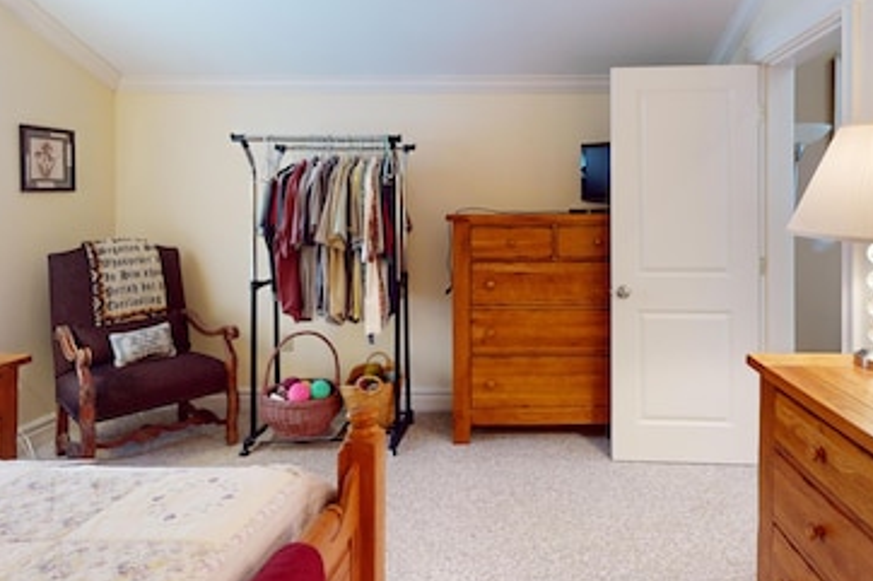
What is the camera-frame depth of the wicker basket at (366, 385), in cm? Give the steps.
Edge pixels: (379, 351), (379, 426)
True span parallel to the image plane ~ 38.6 cm
Apparent span = 426 - 351 = 75 px
Focal length ~ 660 px
Distance from the camera = focal length * true span / apparent span = 660 * 38.6 / 75 = 339.7 cm
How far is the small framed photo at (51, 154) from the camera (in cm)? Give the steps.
Edge pixels: (47, 126), (47, 192)
True span parallel to the image plane ~ 33.0 cm
Apparent span = 192 - 126 = 66 px
Distance from the camera = focal length * true span / apparent span = 660 * 33.0 / 66 = 330.0 cm
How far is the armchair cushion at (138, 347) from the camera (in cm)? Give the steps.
Edge pixels: (112, 351), (172, 338)
True span parallel to the image plane ~ 30.6 cm
Apparent span = sqrt((172 - 112)**2 + (351 - 338)**2) = 61 px
Distance from the camera = focal length * true span / apparent span = 660 * 30.6 / 61 = 331.1 cm
